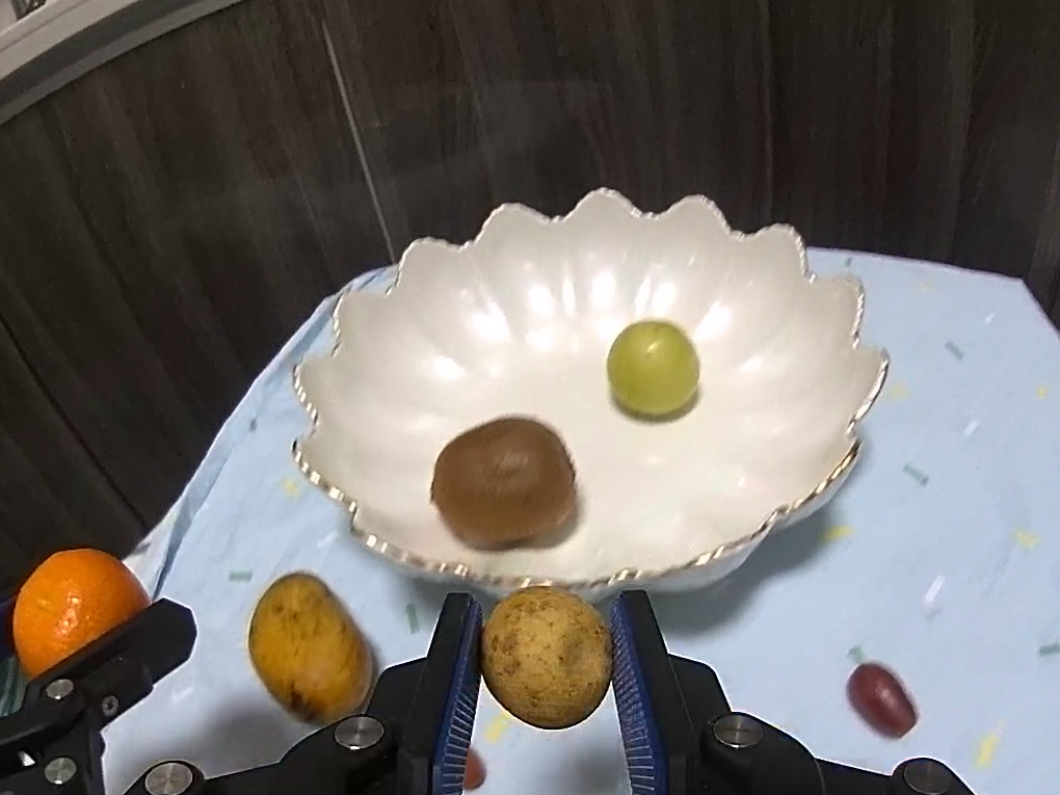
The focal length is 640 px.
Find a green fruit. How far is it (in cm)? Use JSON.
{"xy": [652, 358], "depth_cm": 30.8}
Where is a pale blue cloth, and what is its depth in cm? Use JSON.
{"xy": [987, 554], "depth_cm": 23.9}
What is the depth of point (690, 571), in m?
0.199
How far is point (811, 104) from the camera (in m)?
0.552
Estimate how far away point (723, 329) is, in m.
0.361
